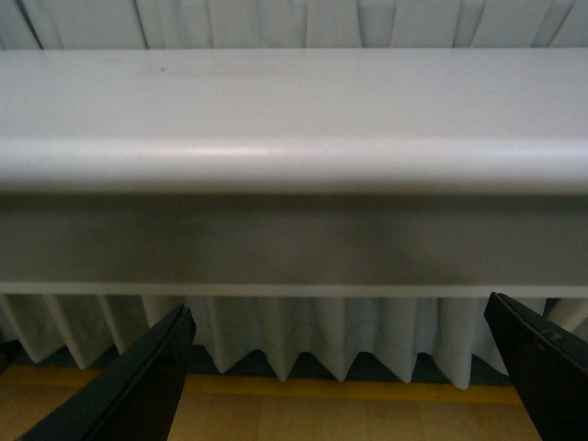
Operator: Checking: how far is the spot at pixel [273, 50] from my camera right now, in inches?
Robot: about 19.6 inches
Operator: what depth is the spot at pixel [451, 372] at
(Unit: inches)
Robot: about 31.8 inches
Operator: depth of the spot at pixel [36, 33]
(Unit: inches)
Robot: about 20.4 inches
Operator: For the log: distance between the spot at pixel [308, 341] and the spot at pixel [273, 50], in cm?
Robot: about 64.7 centimetres
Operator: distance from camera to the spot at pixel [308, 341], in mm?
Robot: about 879 millimetres
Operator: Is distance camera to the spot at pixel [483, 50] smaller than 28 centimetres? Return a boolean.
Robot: false
